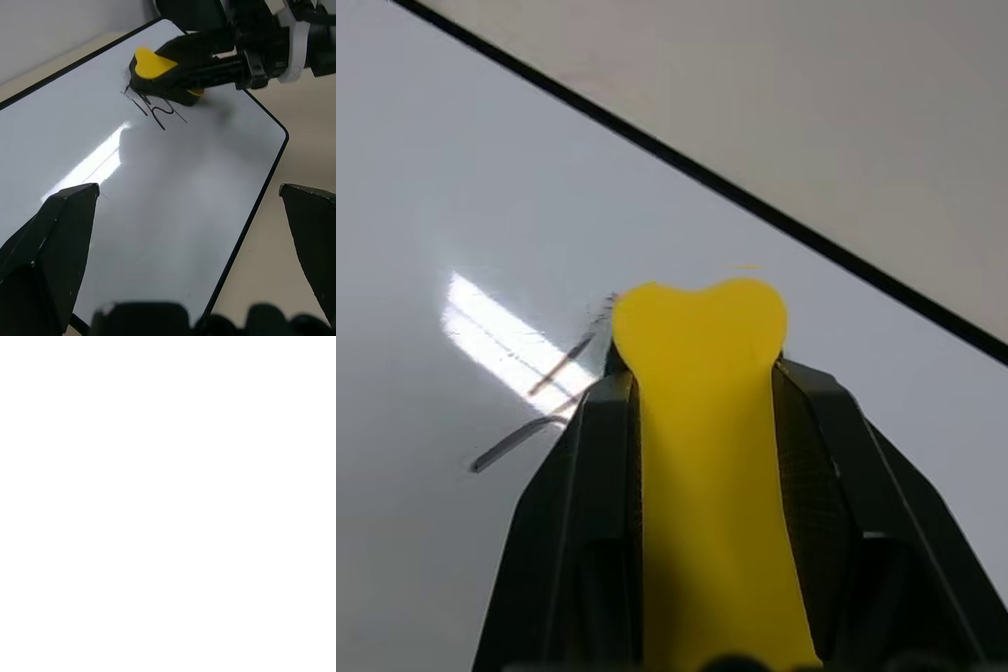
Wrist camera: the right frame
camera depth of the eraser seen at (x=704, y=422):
0.095 m
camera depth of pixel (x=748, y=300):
0.104 m
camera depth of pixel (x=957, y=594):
0.059 m
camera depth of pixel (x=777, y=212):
0.140 m
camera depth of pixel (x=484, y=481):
0.115 m
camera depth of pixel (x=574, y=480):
0.067 m
